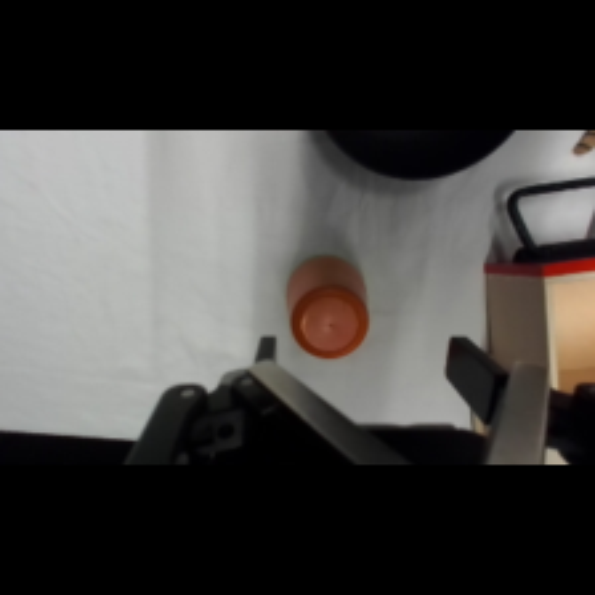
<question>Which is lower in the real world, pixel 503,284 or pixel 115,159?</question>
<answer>pixel 115,159</answer>
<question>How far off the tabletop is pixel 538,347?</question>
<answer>about 0.078 metres</answer>
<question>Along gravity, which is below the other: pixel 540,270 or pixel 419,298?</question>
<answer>pixel 419,298</answer>
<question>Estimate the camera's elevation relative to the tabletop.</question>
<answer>about 0.330 metres</answer>
